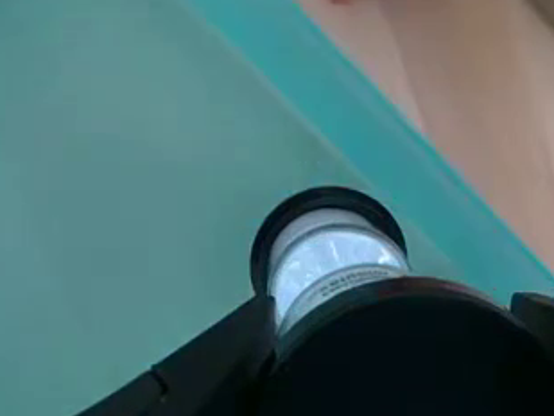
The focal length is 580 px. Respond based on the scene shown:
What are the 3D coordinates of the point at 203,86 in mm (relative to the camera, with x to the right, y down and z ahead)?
(-25, -42, 207)

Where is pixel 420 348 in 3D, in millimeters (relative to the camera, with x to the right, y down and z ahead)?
(20, 20, 79)

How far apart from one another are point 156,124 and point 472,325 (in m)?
0.150

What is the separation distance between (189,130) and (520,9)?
13.7cm

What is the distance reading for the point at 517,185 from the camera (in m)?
0.226

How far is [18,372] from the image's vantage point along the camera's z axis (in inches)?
8.05

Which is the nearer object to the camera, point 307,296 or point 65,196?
point 307,296

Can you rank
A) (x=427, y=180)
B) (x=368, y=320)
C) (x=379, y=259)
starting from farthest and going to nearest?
1. (x=427, y=180)
2. (x=379, y=259)
3. (x=368, y=320)

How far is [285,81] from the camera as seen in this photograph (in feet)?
0.690

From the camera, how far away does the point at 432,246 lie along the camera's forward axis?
0.222 m

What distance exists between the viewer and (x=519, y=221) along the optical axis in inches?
8.97

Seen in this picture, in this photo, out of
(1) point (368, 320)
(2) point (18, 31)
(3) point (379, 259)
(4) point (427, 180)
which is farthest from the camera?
(4) point (427, 180)

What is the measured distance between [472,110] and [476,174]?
25 mm

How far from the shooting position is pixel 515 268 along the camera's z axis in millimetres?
228

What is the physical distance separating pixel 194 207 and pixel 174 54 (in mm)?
52

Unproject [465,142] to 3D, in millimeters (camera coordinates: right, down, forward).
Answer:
(74, -26, 222)

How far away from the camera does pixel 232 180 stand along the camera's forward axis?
210mm

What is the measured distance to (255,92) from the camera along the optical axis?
8.23 inches

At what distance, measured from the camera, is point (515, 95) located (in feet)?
0.734

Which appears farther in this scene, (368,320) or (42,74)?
(42,74)

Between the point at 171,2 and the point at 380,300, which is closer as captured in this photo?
the point at 380,300

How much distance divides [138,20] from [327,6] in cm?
6.5

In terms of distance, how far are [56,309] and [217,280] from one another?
0.054 meters
